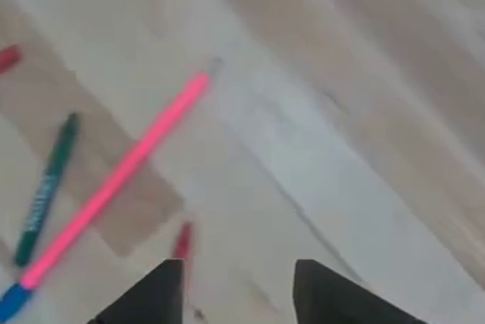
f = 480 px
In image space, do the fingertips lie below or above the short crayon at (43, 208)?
Below

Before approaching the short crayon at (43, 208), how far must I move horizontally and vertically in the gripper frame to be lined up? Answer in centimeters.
9.2 cm to the left, 4.1 cm down

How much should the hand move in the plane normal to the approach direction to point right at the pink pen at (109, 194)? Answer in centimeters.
5.6 cm to the left, 3.4 cm down

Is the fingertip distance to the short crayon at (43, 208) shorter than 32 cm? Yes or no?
Yes

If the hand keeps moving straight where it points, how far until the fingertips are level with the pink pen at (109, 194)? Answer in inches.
5.7 in

